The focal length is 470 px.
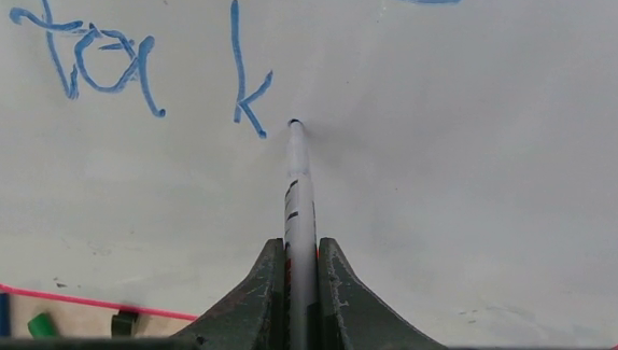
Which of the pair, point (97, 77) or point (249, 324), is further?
point (97, 77)

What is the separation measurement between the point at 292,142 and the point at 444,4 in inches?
2.86

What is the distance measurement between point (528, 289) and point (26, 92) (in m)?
0.266

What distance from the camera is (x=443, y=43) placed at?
0.509 feet

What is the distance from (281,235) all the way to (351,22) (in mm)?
123

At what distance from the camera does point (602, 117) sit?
170 mm

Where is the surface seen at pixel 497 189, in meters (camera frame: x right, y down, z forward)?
(0.083, 0.006, 0.203)

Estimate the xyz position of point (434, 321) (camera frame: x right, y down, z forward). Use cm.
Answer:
(8.0, 9.4, 29.3)

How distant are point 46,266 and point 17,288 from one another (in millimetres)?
41

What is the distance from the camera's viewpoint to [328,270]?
10.5 cm

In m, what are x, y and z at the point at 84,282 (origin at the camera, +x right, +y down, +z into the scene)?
(-0.140, 0.067, 0.290)

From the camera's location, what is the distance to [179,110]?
186 mm

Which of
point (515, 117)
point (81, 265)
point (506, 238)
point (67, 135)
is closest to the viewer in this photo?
point (515, 117)

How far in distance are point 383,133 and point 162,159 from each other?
9.8 cm

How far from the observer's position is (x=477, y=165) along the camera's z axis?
0.634 ft

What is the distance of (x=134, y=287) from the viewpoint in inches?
11.42

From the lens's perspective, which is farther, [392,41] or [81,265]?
[81,265]

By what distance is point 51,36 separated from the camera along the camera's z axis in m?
0.166

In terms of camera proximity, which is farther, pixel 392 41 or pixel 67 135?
pixel 67 135

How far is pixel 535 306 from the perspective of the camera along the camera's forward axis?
271 mm

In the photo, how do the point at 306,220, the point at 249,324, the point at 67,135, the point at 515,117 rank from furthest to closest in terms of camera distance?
the point at 67,135 → the point at 515,117 → the point at 306,220 → the point at 249,324

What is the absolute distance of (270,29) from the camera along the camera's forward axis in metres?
0.157
